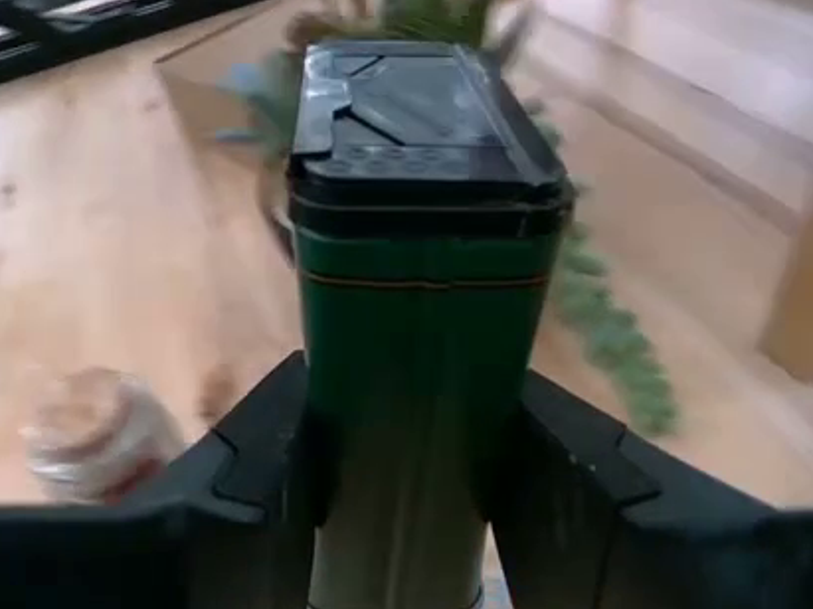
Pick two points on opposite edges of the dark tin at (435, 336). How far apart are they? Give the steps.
Real span: about 2.6 cm
Edge pixels: (305, 336), (533, 336)
Span in the image = 533 - 305 = 228 px
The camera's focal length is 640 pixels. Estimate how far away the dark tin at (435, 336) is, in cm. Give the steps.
Depth = focal length * real span / span in the image = 640 * 2.6 / 228 = 7.3 cm
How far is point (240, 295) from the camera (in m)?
0.303
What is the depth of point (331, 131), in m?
0.075
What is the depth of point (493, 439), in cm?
8.2
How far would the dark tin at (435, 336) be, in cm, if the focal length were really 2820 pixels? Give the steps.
Depth = focal length * real span / span in the image = 2820 * 2.6 / 228 = 32.2 cm
